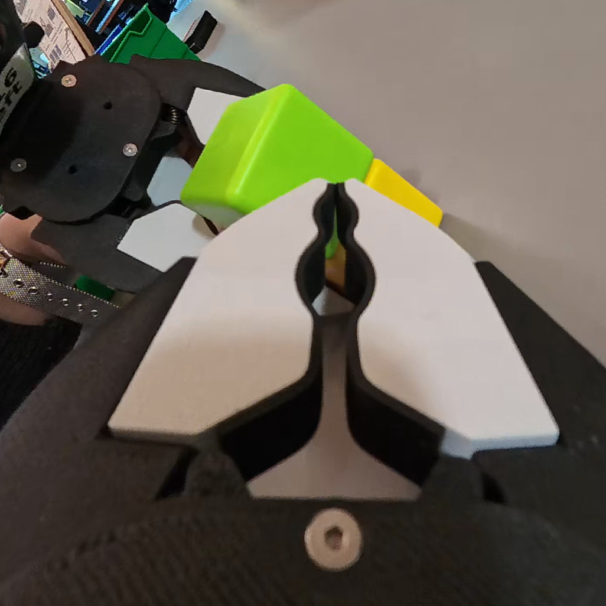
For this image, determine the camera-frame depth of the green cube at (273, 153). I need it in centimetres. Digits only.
13.1
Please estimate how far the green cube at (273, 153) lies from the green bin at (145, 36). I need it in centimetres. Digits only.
37.6
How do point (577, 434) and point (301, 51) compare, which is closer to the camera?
point (577, 434)
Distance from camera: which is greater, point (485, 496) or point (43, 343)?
point (43, 343)
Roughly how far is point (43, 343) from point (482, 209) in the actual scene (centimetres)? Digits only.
25.4
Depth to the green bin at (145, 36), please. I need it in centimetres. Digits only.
41.3
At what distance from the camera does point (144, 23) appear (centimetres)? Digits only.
43.0
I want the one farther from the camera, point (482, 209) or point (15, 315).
point (15, 315)
